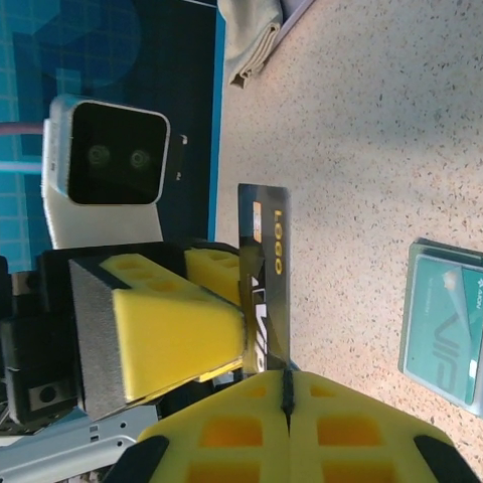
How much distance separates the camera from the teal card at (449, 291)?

~26.0 centimeters

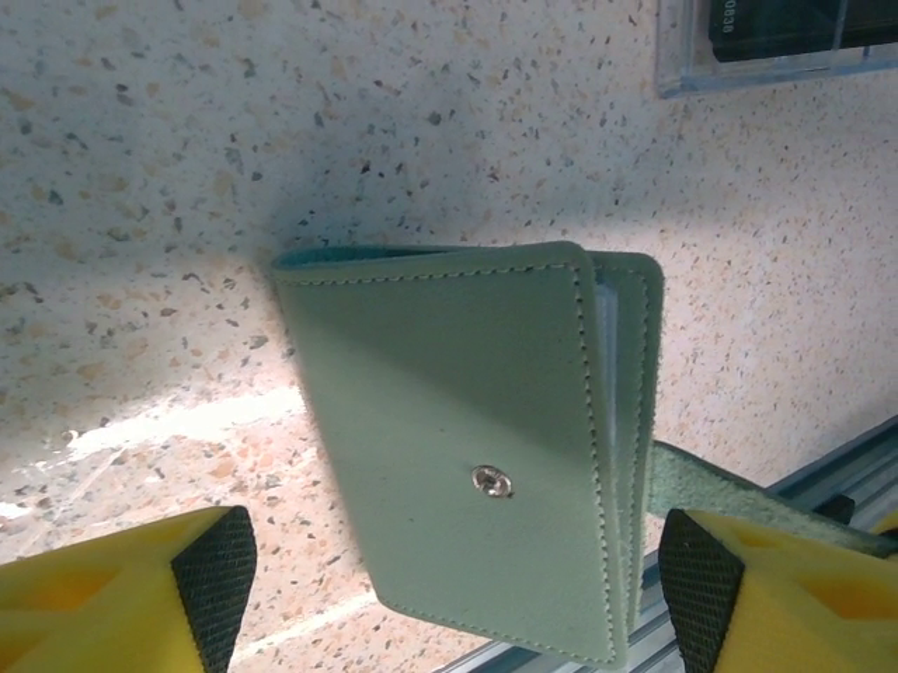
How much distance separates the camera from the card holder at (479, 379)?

~10.6 centimeters

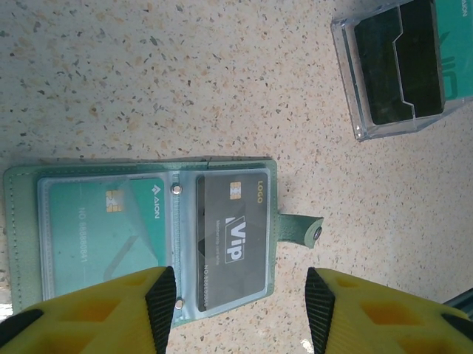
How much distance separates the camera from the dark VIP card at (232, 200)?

~18.4 centimeters

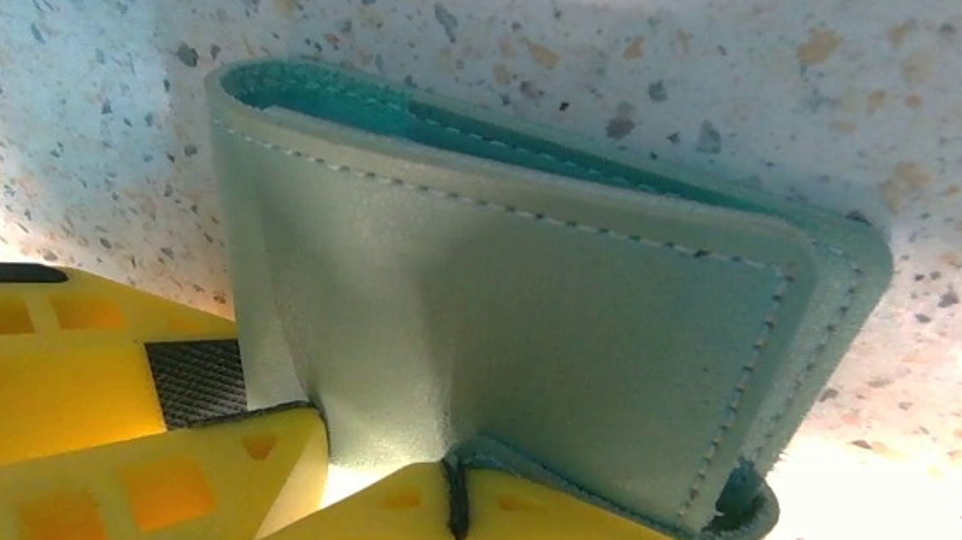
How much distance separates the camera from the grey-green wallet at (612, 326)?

~7.2 centimeters

